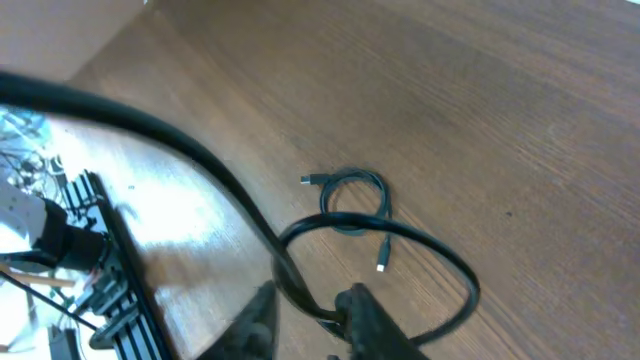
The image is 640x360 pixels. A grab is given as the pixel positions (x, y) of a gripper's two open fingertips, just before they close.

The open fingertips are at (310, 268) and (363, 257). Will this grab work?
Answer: No

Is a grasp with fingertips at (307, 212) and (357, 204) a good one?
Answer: No

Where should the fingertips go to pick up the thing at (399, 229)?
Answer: [[379, 210], [380, 238]]

